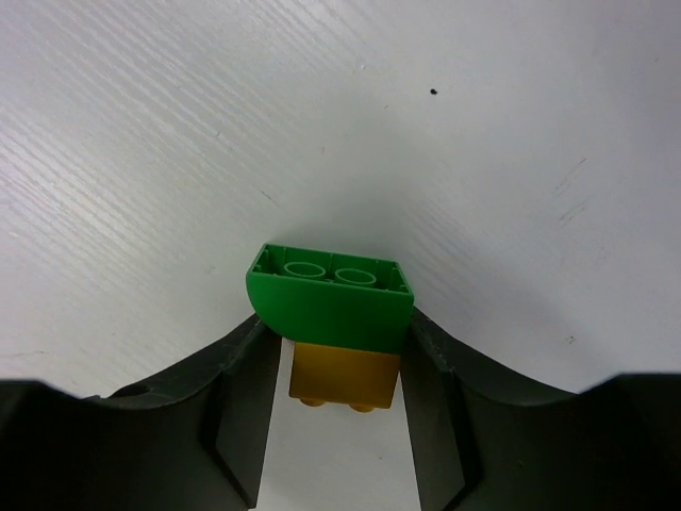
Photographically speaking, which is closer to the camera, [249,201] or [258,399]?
[258,399]

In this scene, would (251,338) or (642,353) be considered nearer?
(251,338)

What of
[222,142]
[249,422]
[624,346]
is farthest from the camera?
[624,346]

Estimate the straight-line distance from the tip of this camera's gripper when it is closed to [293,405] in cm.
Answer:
4.3

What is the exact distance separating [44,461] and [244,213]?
4.19 inches

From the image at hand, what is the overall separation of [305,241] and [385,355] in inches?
1.85

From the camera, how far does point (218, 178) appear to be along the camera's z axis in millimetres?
136

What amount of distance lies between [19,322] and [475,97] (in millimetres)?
175

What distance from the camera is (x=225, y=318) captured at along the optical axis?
15.0cm

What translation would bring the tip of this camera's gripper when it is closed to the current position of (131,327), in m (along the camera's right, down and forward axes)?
(-0.074, 0.006, 0.001)

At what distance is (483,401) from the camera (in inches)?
2.42

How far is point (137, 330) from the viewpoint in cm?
15.1

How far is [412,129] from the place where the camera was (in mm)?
133

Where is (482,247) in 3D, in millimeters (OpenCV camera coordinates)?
(50, -2, 145)

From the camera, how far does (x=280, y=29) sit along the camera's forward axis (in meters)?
0.124

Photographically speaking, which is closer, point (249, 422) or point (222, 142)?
point (249, 422)

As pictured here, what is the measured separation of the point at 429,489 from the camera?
9.4cm

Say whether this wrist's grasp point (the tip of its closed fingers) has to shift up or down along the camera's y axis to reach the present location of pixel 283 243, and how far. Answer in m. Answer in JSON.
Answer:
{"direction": "up", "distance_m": 0.024}

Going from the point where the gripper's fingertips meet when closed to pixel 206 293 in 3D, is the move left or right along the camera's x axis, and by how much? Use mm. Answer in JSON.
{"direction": "left", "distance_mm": 46}

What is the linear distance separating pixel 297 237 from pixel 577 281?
3.97 inches

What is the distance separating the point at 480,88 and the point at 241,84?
74mm

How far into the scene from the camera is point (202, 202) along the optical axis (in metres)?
0.138

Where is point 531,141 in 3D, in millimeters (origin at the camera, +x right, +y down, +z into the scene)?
(63, -36, 134)

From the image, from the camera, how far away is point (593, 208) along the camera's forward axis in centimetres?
14.1

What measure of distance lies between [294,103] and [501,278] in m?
0.092

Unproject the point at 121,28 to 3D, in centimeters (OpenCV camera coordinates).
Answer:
(-6.4, -6.7, 12.3)

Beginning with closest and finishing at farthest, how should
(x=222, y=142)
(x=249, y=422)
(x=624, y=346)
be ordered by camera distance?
(x=249, y=422)
(x=222, y=142)
(x=624, y=346)
